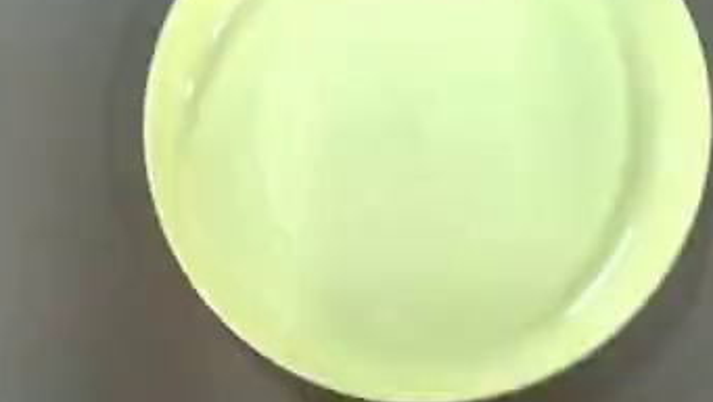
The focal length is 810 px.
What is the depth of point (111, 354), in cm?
29.4
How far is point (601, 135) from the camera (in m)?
0.275
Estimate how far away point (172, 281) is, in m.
0.293
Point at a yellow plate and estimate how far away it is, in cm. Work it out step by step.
Location: (431, 118)
Opposite edges: (145, 125), (709, 125)
Span in the image = 709 - 145 = 564 px
Real span ~ 18.7 cm
Distance = focal length * real span / span in the image = 810 * 18.7 / 564 = 26.9 cm
